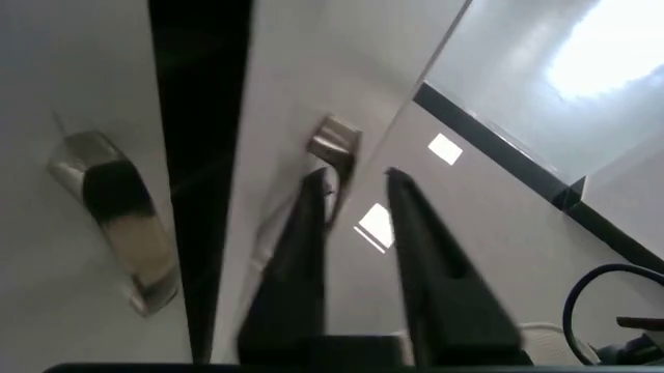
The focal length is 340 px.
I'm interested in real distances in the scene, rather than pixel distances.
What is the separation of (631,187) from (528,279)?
0.45 m

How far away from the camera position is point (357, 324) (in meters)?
0.77

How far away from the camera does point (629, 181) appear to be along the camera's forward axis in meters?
1.03

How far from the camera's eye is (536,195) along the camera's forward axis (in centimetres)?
119.1

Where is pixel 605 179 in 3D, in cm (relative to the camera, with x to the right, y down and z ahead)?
(86.8, -3.1, 106.4)

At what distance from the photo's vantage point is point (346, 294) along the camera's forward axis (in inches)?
32.27

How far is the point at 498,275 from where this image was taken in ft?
3.13

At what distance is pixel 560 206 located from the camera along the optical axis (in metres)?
1.19

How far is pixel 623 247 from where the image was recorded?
1.07 metres

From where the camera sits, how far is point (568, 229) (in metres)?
1.12

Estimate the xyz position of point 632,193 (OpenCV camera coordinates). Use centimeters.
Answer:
(92.5, 1.1, 103.1)

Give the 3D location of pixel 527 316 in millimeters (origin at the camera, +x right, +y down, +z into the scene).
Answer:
(521, 339, 894)

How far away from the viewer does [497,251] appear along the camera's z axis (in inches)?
39.46
